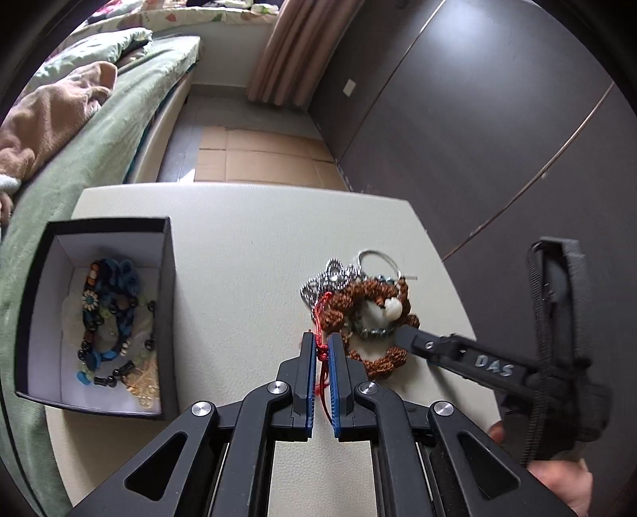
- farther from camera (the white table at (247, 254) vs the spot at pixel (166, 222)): the white table at (247, 254)
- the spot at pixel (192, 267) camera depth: 17.6 cm
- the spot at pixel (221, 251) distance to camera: 19.5 cm
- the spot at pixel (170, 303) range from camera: 13.9 cm
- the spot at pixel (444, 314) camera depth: 25.6 cm
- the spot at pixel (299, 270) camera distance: 21.5 cm
